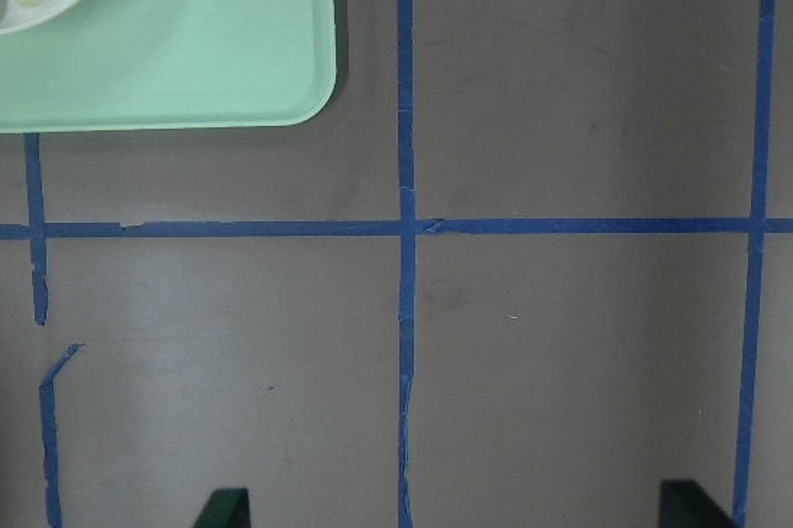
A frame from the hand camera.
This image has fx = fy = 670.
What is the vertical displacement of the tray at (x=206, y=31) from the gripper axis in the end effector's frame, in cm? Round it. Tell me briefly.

Go 17 cm up.

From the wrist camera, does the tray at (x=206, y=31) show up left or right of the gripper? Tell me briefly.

Left, that's it.

